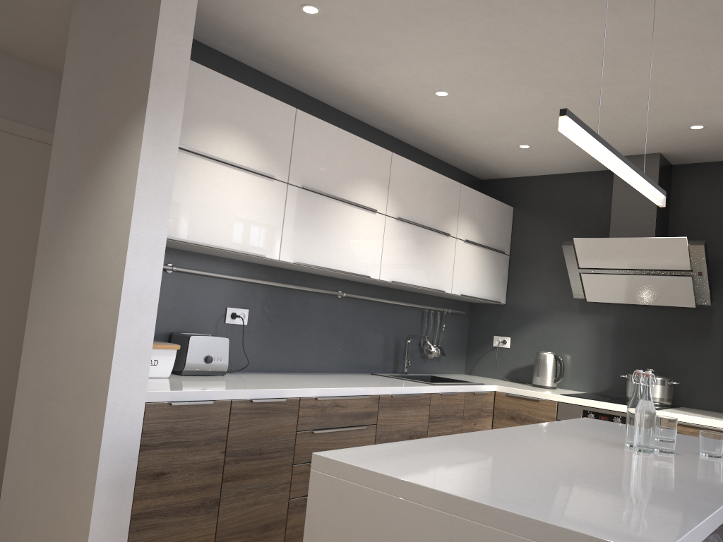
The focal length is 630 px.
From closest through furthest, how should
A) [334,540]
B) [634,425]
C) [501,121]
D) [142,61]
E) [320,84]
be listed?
1. [334,540]
2. [634,425]
3. [142,61]
4. [320,84]
5. [501,121]

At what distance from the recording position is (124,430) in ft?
7.35

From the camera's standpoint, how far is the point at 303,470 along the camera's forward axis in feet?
9.62

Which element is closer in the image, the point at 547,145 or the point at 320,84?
the point at 320,84

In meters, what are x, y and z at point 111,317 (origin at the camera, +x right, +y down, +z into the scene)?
(-0.89, 0.17, 2.24)

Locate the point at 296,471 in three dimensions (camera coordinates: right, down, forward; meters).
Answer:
(-0.30, 0.93, 2.90)

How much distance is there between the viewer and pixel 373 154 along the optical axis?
3716 millimetres

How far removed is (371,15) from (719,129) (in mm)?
2237

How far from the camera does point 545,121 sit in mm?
3774

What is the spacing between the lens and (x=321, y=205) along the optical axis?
11.1 ft

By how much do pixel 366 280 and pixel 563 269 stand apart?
5.69ft

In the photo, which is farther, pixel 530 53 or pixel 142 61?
pixel 530 53

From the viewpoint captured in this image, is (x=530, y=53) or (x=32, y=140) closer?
(x=530, y=53)

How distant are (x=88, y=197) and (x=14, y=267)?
4.95 ft

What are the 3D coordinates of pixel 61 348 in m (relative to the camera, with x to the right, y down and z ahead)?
(-1.17, 0.31, 2.45)

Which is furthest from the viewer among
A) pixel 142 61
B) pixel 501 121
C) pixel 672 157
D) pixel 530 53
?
pixel 672 157

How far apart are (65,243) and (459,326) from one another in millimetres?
3303

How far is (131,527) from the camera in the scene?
2.27m

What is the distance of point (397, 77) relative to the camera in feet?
11.0

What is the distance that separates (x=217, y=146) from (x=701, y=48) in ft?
7.09

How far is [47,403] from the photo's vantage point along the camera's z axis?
8.10ft

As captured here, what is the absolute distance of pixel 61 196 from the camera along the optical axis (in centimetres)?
263

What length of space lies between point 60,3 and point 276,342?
2001 mm
